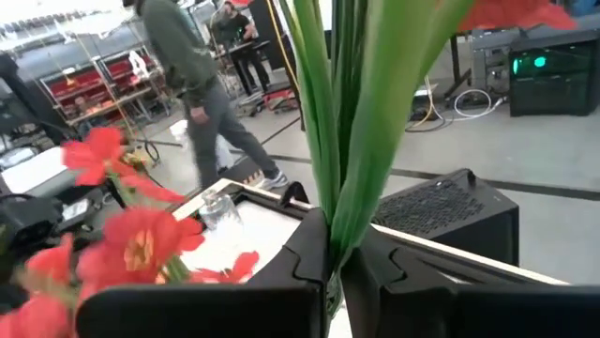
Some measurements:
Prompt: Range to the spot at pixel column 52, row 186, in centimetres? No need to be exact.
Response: 88 cm

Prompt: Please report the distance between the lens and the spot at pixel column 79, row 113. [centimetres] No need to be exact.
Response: 434 cm

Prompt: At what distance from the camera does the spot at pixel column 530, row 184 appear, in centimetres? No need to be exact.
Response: 162 cm

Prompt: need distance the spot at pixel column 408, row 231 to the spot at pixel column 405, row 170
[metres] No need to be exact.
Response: 1.41 m

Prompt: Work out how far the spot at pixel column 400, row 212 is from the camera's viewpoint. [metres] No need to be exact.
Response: 0.91 m

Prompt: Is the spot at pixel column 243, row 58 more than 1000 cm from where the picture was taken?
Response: no

